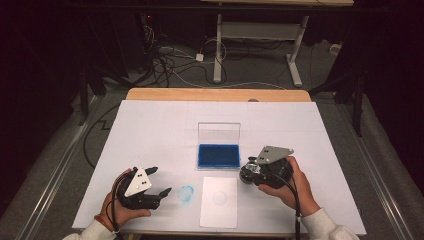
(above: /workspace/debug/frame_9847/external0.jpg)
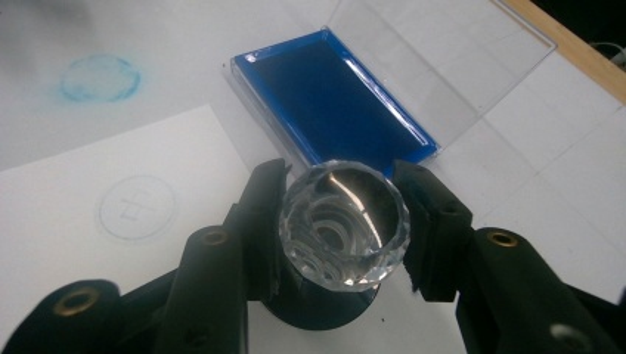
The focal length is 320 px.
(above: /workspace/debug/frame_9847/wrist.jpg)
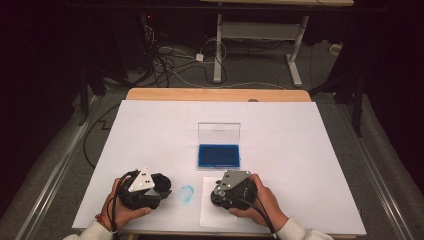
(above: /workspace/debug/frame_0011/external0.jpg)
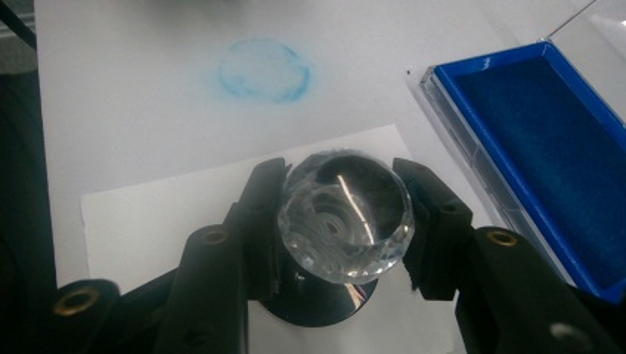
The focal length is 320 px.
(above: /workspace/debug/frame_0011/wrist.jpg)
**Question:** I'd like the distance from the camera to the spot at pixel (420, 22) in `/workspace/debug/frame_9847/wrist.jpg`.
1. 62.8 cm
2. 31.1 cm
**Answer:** 2. 31.1 cm

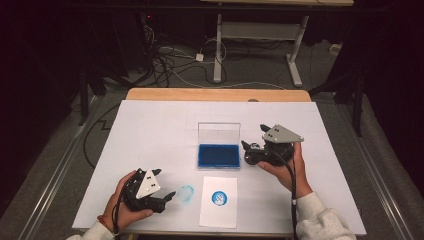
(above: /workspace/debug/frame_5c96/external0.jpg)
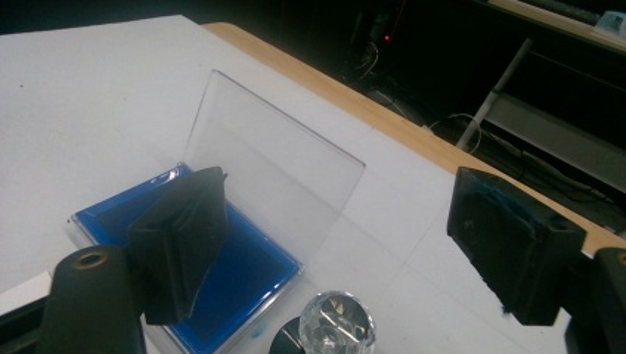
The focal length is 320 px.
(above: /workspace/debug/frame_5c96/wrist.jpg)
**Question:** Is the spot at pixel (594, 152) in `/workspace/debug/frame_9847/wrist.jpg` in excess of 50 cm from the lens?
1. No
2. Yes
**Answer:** 1. No

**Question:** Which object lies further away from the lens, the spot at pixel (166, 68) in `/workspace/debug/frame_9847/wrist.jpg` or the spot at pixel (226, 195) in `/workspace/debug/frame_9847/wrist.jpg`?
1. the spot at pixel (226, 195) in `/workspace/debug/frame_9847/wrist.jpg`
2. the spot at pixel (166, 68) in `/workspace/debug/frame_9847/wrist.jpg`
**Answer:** 2. the spot at pixel (166, 68) in `/workspace/debug/frame_9847/wrist.jpg`

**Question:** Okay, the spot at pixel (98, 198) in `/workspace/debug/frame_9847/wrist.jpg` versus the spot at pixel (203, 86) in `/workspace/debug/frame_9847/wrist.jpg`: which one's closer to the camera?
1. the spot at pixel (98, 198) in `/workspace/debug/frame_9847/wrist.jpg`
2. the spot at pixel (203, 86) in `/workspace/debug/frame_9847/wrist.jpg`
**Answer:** 1. the spot at pixel (98, 198) in `/workspace/debug/frame_9847/wrist.jpg`

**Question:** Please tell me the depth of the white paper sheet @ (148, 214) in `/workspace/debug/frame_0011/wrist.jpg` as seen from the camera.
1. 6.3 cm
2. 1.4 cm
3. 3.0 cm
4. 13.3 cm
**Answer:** 4. 13.3 cm

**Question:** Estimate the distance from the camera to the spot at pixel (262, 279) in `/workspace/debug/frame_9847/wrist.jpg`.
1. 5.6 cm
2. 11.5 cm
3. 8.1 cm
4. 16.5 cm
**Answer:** 3. 8.1 cm

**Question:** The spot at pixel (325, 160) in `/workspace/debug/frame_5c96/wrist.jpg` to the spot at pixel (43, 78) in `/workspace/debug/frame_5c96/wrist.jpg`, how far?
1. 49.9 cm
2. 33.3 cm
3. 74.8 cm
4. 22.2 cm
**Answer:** 2. 33.3 cm

